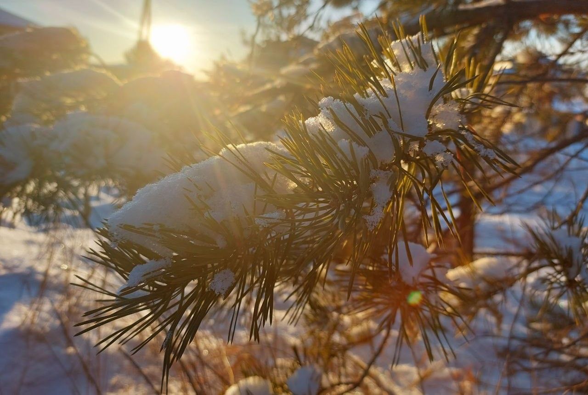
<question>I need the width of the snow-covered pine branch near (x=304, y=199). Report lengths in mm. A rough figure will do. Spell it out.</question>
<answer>one hundred fifty-one millimetres</answer>
